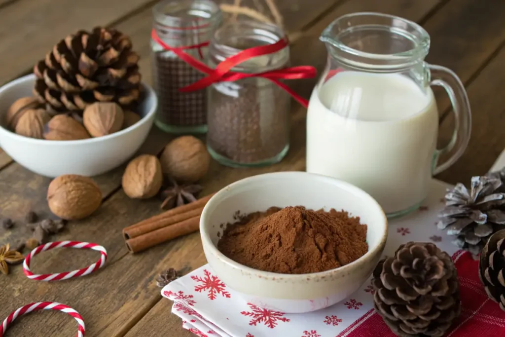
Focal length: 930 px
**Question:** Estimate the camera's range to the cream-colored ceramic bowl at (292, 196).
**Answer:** 63.6 cm

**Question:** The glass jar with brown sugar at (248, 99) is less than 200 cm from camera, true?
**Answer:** yes

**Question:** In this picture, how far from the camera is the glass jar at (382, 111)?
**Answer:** 64.6 cm

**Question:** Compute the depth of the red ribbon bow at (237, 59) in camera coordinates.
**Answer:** 68.8 cm

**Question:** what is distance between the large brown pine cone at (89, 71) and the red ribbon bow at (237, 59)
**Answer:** 11.5 cm

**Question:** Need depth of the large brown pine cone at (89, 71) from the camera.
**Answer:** 70.6 cm

